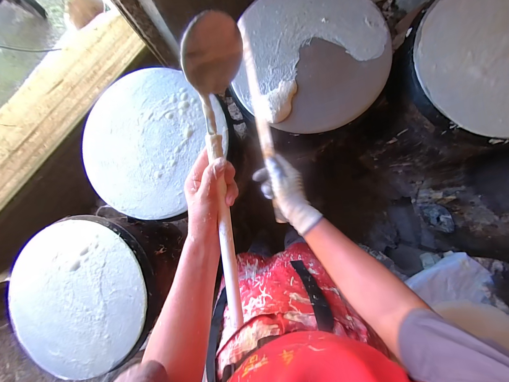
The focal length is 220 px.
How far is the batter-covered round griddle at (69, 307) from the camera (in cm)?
53.1
